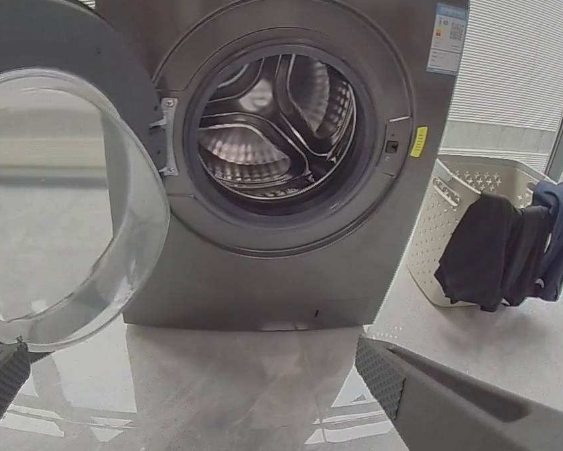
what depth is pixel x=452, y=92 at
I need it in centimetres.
57 cm
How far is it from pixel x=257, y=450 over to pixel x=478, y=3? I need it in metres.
1.72 m
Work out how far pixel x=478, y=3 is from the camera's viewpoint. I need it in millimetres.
1268 mm
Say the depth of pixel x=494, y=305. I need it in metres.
0.88 m
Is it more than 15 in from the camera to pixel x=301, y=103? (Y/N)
Y
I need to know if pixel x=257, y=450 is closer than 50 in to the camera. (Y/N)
Y
